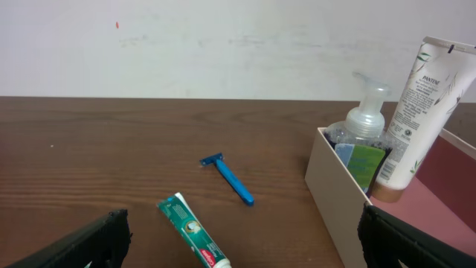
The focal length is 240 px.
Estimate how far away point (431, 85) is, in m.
0.264
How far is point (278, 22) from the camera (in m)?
0.532
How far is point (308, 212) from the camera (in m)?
0.319
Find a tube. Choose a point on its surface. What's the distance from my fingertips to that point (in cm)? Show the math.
Where the fingertips would meet: at (236, 220), depth ≈ 9.5 cm
Tube: at (442, 77), depth ≈ 25.3 cm
Ahead = object depth - fingertip depth = 25.3 - 9.5 = 15.8 cm
Right of the fingertips ≈ 21.6 cm
Down from the fingertips ≈ -9.5 cm
Total distance = √(ahead² + right² + down²) = √(15.8² + 21.6² + (-9.5)²) = 28.4 cm
